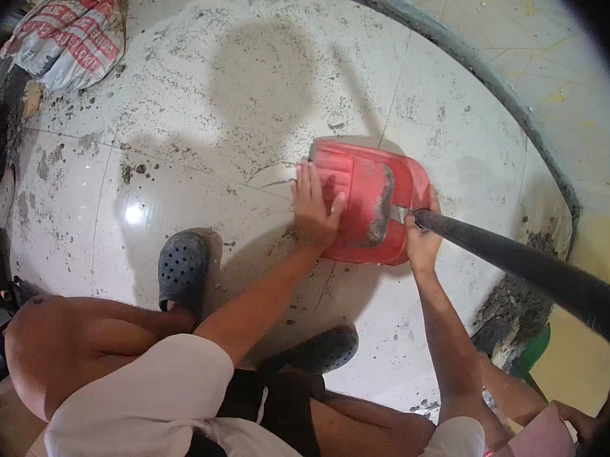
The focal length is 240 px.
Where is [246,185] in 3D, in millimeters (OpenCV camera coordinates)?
(-118, -87, 459)

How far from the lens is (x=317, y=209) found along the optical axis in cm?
42.7

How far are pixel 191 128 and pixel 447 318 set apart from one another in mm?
594

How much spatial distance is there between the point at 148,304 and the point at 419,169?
0.684 metres

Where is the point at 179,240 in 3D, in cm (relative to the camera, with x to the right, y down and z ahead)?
(-24.3, 2.1, 41.0)

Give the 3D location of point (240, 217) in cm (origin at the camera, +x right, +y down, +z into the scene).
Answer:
(-13.2, -2.3, 46.8)

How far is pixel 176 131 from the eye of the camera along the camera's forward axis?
41.5 cm

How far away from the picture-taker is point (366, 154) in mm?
472

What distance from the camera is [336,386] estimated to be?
0.591 m

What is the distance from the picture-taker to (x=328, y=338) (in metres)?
0.519

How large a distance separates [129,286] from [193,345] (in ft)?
1.311

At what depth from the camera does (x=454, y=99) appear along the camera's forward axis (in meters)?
0.479

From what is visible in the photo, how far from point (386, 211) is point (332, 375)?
48.0 centimetres

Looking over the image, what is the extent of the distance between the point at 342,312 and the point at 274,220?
0.899 feet

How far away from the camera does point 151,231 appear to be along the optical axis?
1.450ft

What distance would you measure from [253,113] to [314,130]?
131mm

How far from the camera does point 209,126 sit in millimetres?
425

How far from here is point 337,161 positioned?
469 mm
